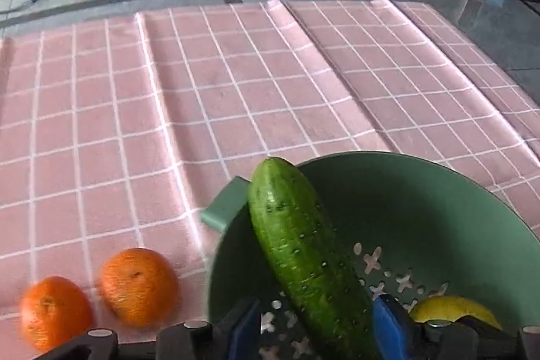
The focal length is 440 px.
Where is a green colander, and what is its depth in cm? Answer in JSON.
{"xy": [461, 208], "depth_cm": 26.4}
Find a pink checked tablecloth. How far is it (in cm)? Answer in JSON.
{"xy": [79, 114], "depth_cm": 33.5}
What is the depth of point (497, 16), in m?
1.72
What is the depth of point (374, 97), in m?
0.42
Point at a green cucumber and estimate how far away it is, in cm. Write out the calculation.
Position in the image: (314, 273)
Opposite edges: (292, 304), (355, 269)
Size in pixels = sqrt((355 - 292)^2 + (304 - 269)^2) = 72 px
Real size ≈ 3.5 cm
Depth = focal length * real size / size in pixels = 440 * 3.5 / 72 = 21.4 cm
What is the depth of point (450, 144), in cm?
40.1
